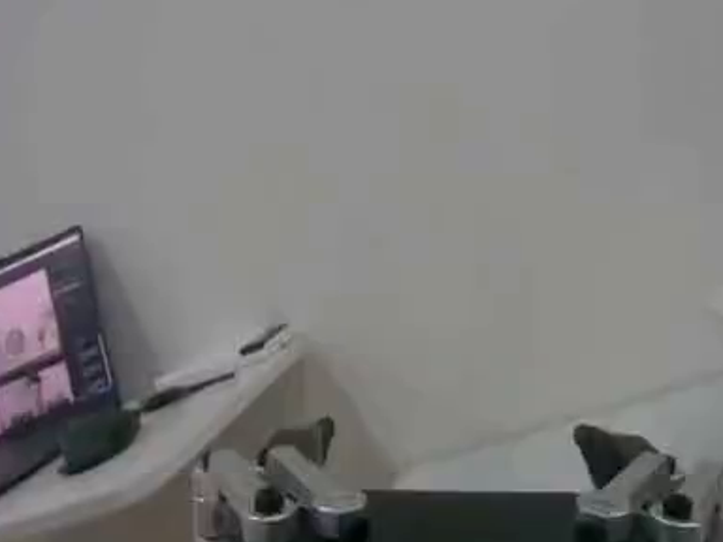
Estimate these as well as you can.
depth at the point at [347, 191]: 30.2 inches
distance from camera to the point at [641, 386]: 27.5 inches
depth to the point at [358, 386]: 32.1 inches
